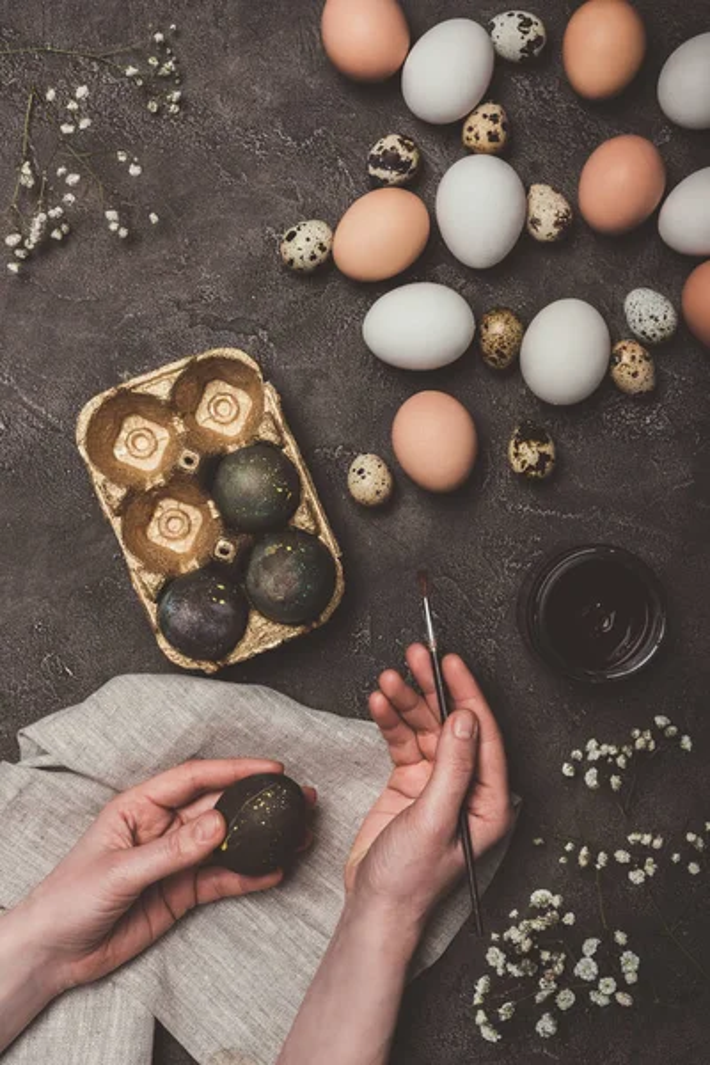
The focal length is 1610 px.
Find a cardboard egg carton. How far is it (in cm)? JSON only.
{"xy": [176, 473], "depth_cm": 80.6}
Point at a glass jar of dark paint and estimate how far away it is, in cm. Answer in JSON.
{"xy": [593, 613], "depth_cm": 80.0}
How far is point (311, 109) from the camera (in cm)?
83.9
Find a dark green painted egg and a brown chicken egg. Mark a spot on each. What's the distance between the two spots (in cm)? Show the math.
Dark green painted egg: at (261, 824), depth ≈ 75.5 cm
Brown chicken egg: at (435, 441), depth ≈ 79.6 cm
Difference across the image ≈ 20.1 cm
Depth difference = 79.6 - 75.5 = 4.1 cm
Straight-line distance = sqrt(difference across the image^2 + depth difference^2) = sqrt(20.1^2 + 4.1^2) = 20.5 cm
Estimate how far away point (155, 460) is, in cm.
83.0
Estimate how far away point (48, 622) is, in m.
0.835
